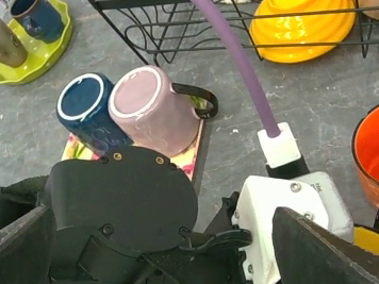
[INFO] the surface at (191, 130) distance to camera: 20.2 inches
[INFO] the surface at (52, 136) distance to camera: 25.6 inches
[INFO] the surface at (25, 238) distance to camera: 4.5 inches
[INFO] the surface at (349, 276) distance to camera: 3.4 inches
